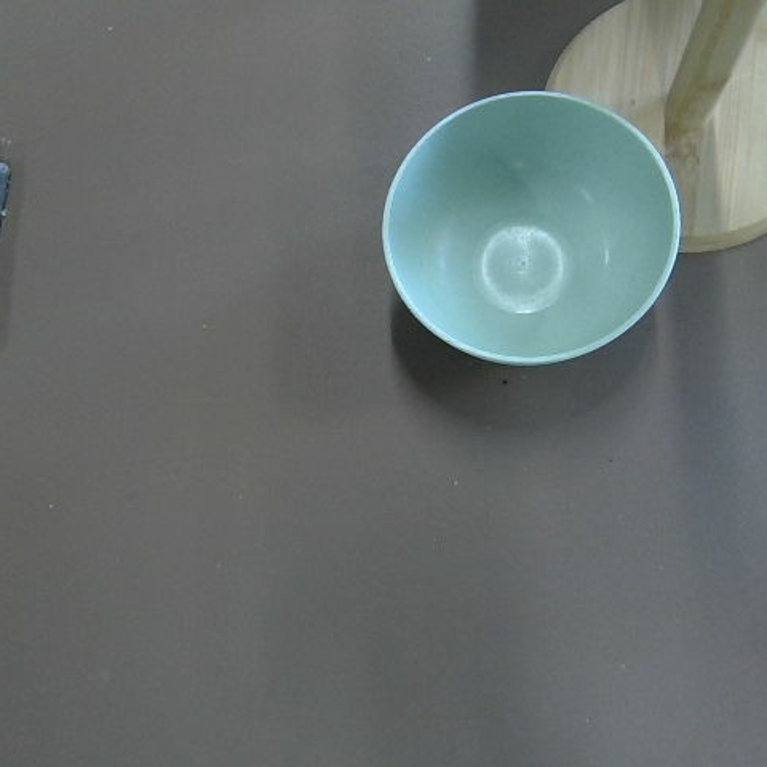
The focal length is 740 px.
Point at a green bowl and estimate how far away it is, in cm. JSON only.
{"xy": [532, 219], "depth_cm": 38.9}
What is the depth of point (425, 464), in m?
0.381
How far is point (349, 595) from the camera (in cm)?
37.3
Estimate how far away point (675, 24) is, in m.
0.398
